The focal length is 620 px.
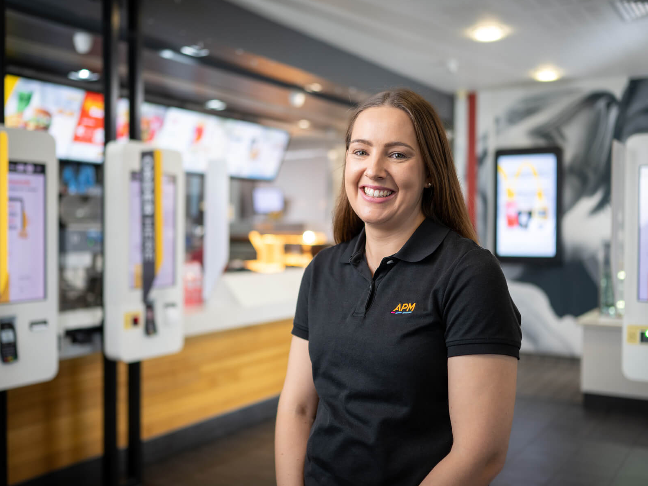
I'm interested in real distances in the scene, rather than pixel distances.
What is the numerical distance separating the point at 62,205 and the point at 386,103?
3.85 meters

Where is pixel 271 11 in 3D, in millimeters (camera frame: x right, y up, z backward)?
(-382, 1689, -4546)

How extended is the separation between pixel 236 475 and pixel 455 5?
3.42 metres

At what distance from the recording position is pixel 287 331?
4.95m

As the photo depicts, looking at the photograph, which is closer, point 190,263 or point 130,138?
point 130,138

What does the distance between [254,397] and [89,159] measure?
90.4 inches

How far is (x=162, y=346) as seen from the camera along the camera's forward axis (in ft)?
11.1

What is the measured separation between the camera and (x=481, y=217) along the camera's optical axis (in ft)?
24.5

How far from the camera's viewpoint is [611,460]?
4.03 metres

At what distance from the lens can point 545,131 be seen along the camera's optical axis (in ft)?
23.4

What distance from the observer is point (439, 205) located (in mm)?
1366

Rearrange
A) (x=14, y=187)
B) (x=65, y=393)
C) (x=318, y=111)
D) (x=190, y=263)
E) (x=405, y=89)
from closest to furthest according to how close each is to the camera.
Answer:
(x=405, y=89)
(x=14, y=187)
(x=65, y=393)
(x=190, y=263)
(x=318, y=111)

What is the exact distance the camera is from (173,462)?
3.76 m

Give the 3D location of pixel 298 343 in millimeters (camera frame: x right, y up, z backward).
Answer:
(-61, -237, -1472)

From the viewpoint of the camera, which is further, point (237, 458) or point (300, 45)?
point (300, 45)

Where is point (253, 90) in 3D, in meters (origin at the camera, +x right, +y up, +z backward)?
(-0.63, 1.35, -5.51)

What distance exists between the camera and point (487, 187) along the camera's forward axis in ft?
24.4

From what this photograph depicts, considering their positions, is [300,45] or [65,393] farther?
[300,45]

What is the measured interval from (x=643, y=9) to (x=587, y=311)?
11.5ft

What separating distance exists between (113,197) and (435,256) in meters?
2.28

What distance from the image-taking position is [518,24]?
485 centimetres

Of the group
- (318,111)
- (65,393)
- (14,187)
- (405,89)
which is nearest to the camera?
(405,89)

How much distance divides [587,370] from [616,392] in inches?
10.4
